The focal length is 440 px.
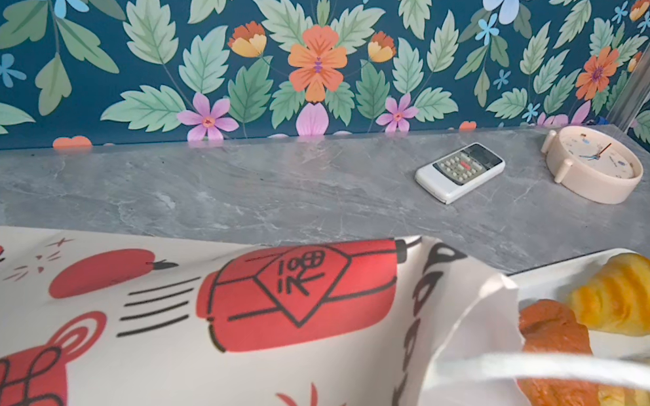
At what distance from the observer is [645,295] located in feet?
1.154

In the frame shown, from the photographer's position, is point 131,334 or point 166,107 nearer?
point 131,334

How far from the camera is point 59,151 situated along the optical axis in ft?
1.597

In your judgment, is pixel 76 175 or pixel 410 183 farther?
pixel 410 183

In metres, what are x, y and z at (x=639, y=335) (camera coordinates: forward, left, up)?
(0.362, -0.298, -0.117)

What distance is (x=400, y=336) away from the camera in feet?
0.401

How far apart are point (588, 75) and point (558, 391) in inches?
23.40

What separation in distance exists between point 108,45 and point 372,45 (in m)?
0.272

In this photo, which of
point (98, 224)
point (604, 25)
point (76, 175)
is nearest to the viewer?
point (98, 224)

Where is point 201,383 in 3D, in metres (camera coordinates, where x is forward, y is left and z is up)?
(0.132, 0.035, -0.050)

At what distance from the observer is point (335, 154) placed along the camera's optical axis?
53.2cm

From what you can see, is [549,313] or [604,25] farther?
[604,25]

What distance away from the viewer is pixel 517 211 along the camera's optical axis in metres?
0.497

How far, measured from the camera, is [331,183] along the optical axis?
1.602 feet

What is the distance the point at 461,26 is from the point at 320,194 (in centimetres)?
29.1

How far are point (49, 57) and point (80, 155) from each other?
3.26 inches

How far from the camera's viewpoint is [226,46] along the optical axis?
497 mm

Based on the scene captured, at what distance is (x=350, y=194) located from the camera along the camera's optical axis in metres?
0.480

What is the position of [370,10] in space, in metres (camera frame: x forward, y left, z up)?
(0.520, -0.057, 0.204)

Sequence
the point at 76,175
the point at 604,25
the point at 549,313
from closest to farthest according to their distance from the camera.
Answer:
the point at 549,313 → the point at 76,175 → the point at 604,25

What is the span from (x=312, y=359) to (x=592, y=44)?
73.1 centimetres

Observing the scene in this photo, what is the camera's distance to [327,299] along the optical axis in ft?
0.447

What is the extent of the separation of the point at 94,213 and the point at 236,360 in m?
0.326
